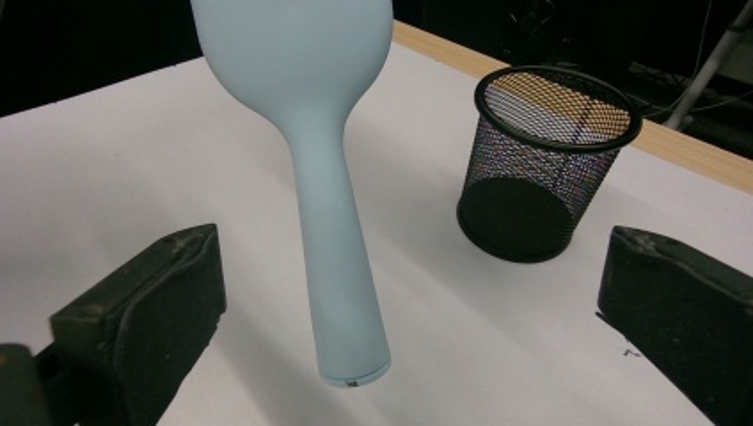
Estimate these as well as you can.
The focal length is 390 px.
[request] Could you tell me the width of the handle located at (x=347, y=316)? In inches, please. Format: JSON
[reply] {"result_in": 0.9}
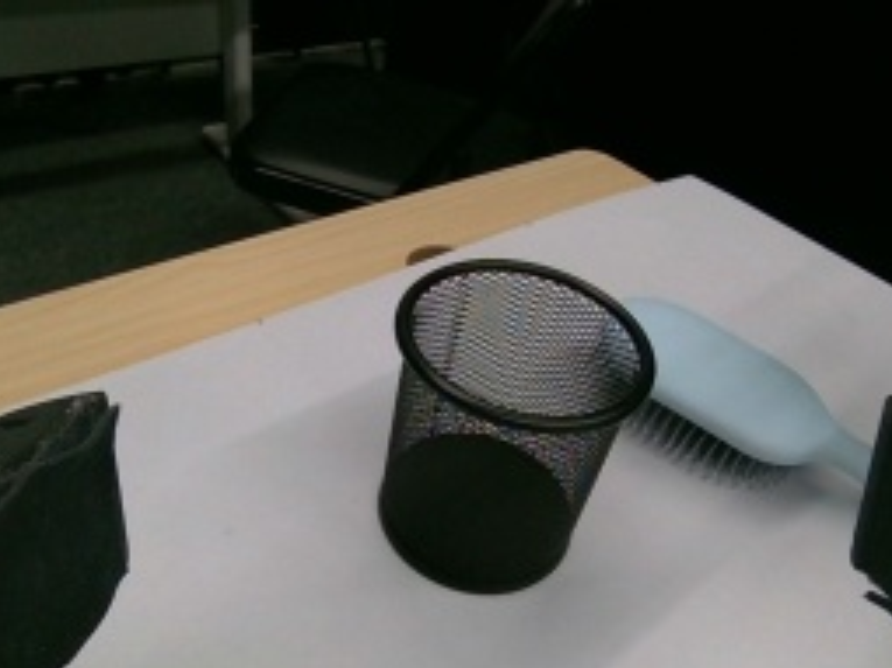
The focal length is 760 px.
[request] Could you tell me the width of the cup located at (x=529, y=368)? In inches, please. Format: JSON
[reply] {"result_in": 3.0}
